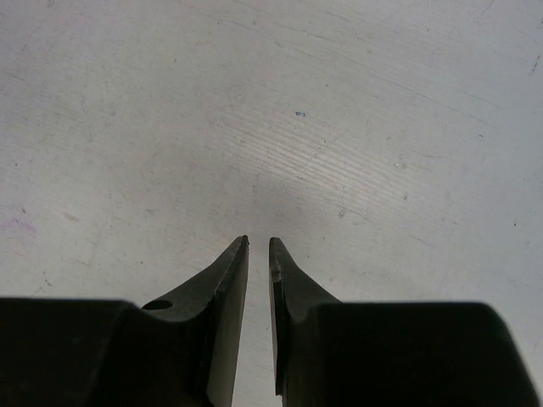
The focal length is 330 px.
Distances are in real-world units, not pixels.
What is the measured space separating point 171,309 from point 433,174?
22.1cm

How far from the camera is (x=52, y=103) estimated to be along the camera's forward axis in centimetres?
24.0

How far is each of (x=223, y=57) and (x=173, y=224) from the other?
126 millimetres

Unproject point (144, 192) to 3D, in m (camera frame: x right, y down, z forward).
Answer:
(-0.093, -0.012, 0.243)

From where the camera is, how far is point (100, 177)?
243 millimetres

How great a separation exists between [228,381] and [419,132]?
21.5cm

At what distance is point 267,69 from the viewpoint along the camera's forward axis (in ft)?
0.77

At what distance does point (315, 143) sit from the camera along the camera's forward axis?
0.24 m

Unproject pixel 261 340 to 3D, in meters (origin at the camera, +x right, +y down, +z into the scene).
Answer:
(-0.008, 0.099, 0.249)

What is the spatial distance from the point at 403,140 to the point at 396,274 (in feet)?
0.32

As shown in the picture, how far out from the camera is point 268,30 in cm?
23.3

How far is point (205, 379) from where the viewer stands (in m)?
0.07

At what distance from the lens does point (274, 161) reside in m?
0.24

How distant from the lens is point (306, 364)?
1.94 inches

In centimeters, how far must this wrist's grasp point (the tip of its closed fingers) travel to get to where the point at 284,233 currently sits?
9.5

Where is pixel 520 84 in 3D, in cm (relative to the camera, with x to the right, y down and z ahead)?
(17.6, -8.8, 23.2)

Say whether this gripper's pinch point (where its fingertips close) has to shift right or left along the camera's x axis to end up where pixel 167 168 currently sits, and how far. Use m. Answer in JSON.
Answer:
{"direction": "left", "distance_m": 0.070}

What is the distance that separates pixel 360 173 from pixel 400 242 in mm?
59

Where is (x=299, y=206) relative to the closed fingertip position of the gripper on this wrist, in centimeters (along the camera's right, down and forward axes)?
(2.6, -1.8, 9.2)

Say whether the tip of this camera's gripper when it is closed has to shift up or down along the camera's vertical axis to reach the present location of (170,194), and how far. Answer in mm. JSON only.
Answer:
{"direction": "up", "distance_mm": 27}

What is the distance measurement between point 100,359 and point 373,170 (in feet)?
0.76

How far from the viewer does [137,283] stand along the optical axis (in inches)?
9.78
